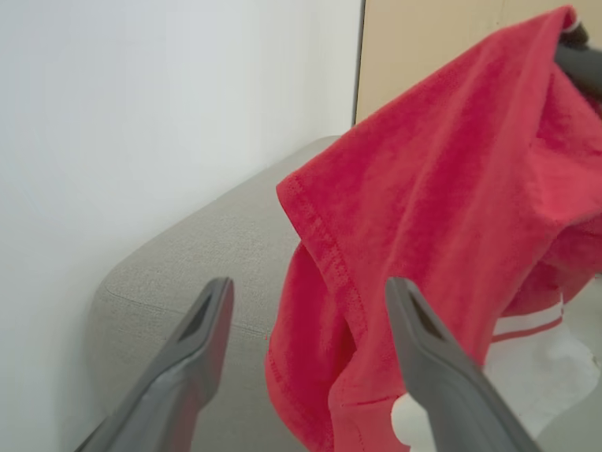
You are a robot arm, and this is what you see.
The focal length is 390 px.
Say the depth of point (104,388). roughly 50.8 cm
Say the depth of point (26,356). roughly 48.0 cm
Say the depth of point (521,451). roughly 5.9 cm
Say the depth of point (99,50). roughly 50.2 cm
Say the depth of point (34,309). roughly 48.0 cm
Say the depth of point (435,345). roughly 7.9 cm
